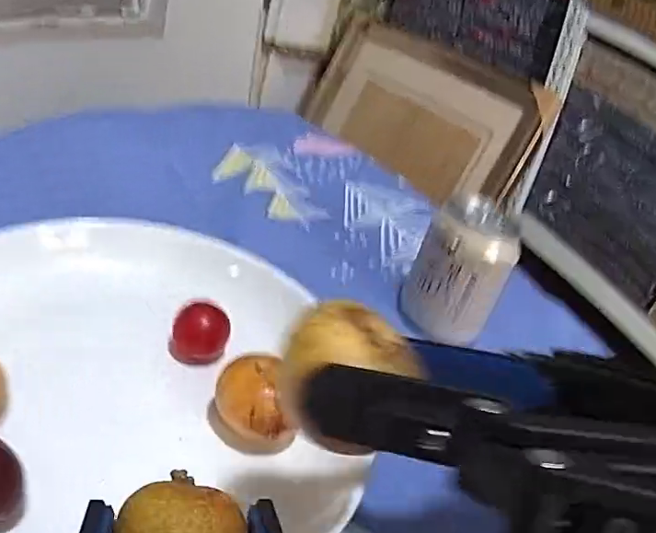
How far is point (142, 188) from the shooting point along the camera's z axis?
45.5 centimetres

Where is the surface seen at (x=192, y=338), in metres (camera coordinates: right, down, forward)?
(-0.069, 0.036, 0.282)

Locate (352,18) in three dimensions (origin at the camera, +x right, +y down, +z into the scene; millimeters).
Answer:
(110, -727, 1563)

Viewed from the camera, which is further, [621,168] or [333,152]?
[621,168]

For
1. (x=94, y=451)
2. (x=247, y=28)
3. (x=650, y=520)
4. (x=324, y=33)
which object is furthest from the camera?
(x=324, y=33)

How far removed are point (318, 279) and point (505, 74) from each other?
41.03 inches

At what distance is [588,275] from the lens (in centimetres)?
120.4

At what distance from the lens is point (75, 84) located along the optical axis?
1.247 m

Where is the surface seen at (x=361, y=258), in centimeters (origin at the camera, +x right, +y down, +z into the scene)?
(2.7, -0.7, 45.9)

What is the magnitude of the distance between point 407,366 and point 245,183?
0.366 metres

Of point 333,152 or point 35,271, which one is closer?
point 35,271

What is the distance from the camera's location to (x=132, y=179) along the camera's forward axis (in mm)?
463

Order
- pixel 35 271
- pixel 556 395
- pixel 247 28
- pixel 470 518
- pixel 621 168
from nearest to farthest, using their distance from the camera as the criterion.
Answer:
pixel 556 395 → pixel 470 518 → pixel 35 271 → pixel 621 168 → pixel 247 28

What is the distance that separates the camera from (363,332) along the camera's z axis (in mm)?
159

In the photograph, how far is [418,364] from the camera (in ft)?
0.549

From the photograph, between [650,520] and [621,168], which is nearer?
[650,520]

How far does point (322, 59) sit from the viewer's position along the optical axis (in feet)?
5.317

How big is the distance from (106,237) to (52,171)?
0.158 m

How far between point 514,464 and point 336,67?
1.596 metres

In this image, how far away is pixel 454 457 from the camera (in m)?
0.114

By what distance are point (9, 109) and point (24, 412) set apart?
1199 mm

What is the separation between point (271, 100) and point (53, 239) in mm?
1400

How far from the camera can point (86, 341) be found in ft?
0.931
